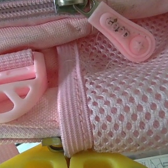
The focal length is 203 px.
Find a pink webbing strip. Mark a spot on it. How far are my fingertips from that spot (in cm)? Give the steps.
Where the fingertips would meet: pixel (67, 150), depth ≈ 9.3 cm
Pink webbing strip: pixel (73, 104), depth ≈ 7.5 cm
Ahead = object depth - fingertip depth = 7.5 - 9.3 = -1.8 cm
Right of the fingertips ≈ 0.2 cm
Down from the fingertips ≈ -2.4 cm
Straight-line distance = √(ahead² + right² + down²) = √((-1.8)² + 0.2² + (-2.4)²) = 3.0 cm
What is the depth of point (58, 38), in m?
0.09
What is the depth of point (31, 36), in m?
0.09
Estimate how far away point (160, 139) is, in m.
0.07
